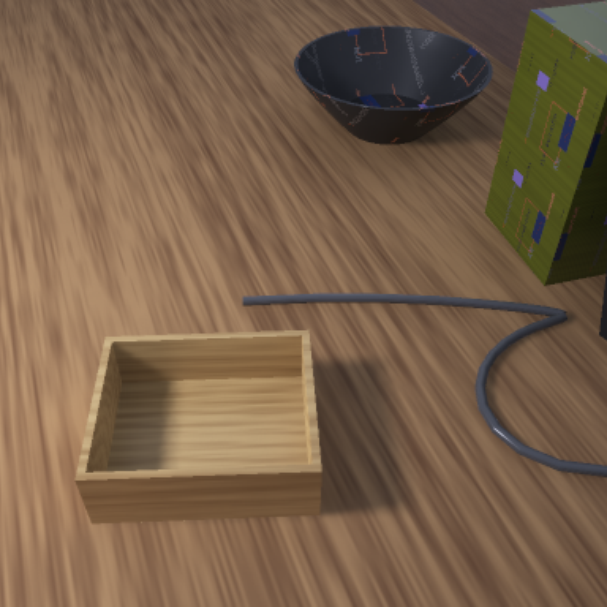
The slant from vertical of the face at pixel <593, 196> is 0°.
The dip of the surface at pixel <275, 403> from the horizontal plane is 0°.
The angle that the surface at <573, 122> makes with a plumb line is 0°.
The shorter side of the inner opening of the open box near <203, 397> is 2.9 in.
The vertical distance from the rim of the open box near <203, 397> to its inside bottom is 1.2 in.
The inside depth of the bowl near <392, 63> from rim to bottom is 1.7 in.
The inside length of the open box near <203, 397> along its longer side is 3.7 in.
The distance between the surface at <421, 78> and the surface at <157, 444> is 15.6 in.
